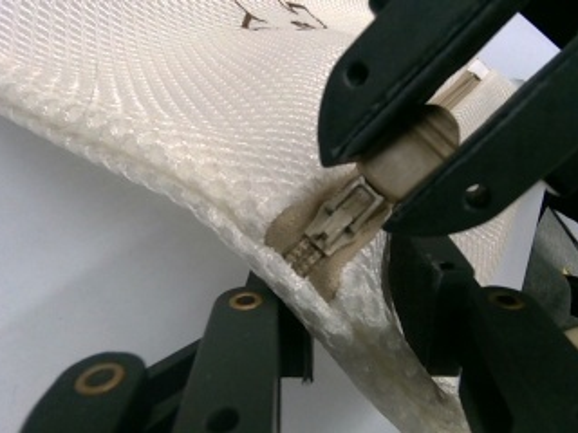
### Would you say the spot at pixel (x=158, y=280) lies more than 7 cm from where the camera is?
yes

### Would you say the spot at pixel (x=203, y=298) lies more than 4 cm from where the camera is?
yes

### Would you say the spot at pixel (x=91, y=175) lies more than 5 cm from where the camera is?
yes

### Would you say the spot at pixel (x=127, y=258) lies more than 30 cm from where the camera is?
no

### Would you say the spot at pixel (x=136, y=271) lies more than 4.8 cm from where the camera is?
yes

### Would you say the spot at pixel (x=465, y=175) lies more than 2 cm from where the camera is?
yes

